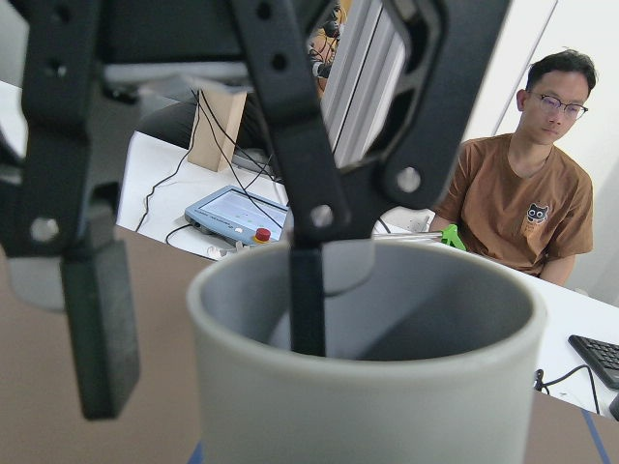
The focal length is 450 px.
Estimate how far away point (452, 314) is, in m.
0.15
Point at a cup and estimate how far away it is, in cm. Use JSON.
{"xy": [422, 379], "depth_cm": 8.2}
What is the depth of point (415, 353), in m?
0.16
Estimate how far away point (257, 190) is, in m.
1.19
